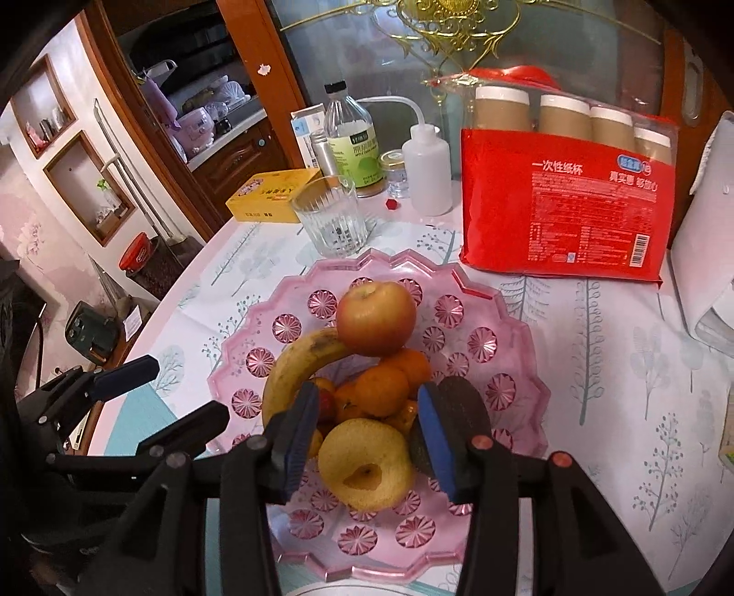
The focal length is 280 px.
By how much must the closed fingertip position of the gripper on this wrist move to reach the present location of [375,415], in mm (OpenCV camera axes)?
(5, 38, 70)

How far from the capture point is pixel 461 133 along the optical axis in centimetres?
21.6

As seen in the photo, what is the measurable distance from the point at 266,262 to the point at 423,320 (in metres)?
0.267

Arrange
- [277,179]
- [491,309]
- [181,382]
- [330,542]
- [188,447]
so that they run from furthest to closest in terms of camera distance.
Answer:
[277,179] > [181,382] > [491,309] > [330,542] > [188,447]

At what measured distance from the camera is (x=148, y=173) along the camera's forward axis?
84.8 cm

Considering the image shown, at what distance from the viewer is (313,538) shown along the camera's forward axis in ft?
0.499

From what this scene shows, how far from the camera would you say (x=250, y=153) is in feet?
3.883

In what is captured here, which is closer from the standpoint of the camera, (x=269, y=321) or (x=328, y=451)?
(x=328, y=451)

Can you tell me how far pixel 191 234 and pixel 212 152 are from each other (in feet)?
1.387

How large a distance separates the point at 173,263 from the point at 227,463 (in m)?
1.470

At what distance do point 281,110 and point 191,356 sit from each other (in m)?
0.490

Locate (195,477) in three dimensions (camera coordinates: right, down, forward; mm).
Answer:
(-52, 48, 62)

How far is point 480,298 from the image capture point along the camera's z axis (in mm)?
218

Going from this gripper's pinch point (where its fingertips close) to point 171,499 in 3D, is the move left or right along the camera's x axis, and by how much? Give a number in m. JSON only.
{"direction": "left", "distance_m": 0.052}

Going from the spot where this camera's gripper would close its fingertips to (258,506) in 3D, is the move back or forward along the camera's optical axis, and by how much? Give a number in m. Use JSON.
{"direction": "back", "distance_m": 0.076}

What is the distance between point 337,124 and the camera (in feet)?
1.113

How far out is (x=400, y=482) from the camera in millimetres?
160

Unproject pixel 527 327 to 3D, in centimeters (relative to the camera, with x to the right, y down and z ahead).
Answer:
(11.9, 0.9, 18.5)

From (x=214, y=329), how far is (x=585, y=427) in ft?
1.516

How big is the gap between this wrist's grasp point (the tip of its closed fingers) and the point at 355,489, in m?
0.087

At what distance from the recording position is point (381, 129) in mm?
386

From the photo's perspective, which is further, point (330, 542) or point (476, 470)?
point (330, 542)

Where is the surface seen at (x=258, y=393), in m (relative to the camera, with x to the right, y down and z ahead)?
(-0.105, 0.074, 0.245)

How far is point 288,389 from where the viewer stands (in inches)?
8.88

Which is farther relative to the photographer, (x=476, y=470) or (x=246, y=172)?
(x=246, y=172)

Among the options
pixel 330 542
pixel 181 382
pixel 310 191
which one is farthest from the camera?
pixel 310 191

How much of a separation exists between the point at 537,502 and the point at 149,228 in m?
1.629
